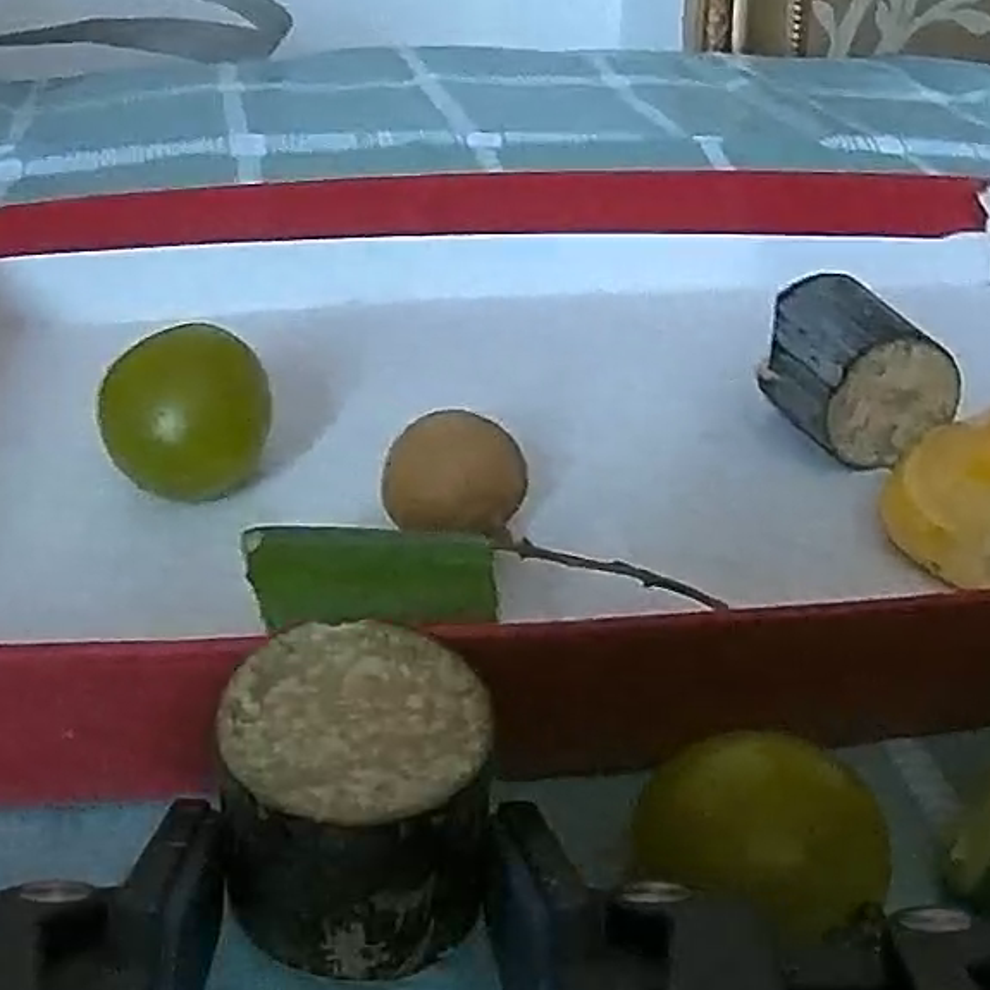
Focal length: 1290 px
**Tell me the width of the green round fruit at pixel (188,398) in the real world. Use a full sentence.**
The true width of the green round fruit at pixel (188,398) is 3.4 cm.

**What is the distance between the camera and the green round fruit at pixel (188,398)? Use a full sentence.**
The green round fruit at pixel (188,398) has a depth from the camera of 24.7 cm.

